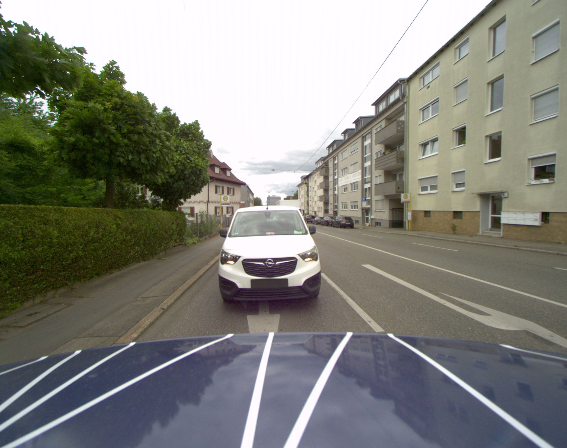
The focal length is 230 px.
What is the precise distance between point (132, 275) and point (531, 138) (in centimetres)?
1790

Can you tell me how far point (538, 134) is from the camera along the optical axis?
37.5ft

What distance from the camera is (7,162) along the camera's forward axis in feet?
23.4

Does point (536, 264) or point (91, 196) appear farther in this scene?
point (91, 196)

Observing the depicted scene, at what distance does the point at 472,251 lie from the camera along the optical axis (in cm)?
1034

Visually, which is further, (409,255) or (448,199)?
(448,199)

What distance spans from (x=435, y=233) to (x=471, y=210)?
11.2 ft

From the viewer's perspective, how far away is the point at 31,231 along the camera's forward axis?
3.48 metres

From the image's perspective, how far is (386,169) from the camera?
2462cm

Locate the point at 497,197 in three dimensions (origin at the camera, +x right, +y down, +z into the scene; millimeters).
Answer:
(13189, -1630, 14985)

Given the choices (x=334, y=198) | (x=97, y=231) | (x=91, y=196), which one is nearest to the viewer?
(x=97, y=231)

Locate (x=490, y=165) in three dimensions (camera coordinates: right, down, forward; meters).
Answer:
(11.81, -3.39, 13.81)

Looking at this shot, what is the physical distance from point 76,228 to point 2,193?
5181 mm

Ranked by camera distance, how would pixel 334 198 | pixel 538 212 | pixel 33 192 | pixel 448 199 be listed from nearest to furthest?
1. pixel 33 192
2. pixel 538 212
3. pixel 448 199
4. pixel 334 198

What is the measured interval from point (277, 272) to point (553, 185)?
14446 millimetres

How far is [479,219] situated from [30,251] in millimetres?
19432

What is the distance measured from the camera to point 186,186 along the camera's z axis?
30.8 feet

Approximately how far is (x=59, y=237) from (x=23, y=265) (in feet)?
2.43

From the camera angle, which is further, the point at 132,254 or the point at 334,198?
the point at 334,198

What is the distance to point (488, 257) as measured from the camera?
9087 mm

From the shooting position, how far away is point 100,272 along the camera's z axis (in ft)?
16.6

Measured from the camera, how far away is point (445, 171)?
1705 cm

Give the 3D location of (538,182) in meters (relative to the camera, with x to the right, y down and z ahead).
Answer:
(12.05, -1.97, 11.56)
